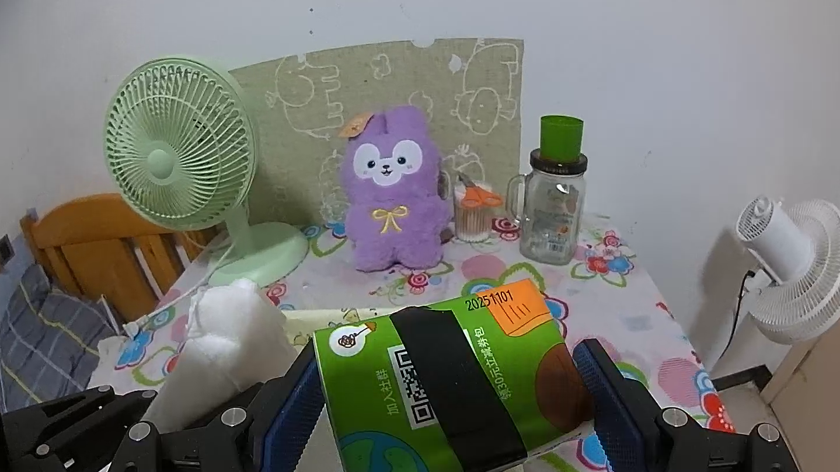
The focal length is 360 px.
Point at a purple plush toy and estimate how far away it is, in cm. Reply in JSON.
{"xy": [397, 218], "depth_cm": 43.8}
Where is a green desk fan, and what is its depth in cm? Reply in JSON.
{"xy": [180, 133], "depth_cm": 27.5}
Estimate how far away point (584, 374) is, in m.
0.096
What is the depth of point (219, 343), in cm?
10.6
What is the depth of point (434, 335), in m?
0.098
